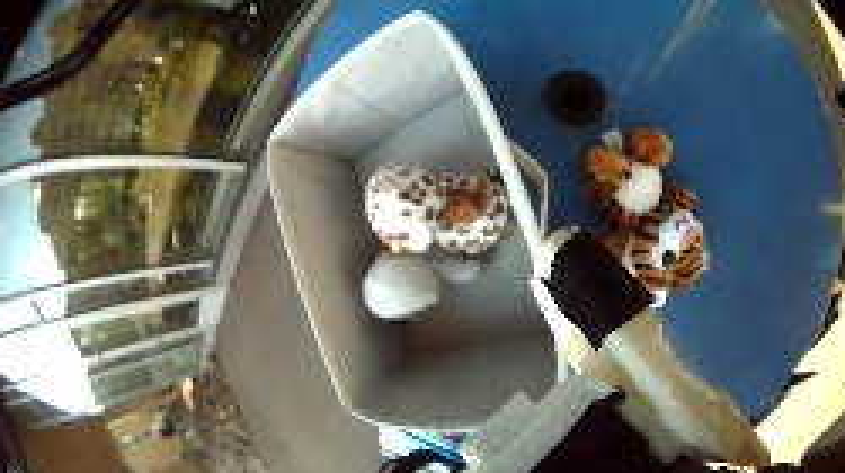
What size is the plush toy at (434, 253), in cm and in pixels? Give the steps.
Physical size ~ 13.2 cm
Edge pixels: (432, 307), (437, 175)
Size in the image = sqrt((437 - 432)**2 + (307 - 175)**2) = 132 px
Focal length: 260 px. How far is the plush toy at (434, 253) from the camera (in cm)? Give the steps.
Depth = focal length * physical size / size in the image = 260 * 13.2 / 132 = 26.0 cm
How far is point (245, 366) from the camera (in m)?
2.42
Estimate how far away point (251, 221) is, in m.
1.81
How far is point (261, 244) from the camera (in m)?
1.83
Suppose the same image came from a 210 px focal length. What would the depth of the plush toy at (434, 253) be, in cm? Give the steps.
Depth = focal length * physical size / size in the image = 210 * 13.2 / 132 = 21.0 cm
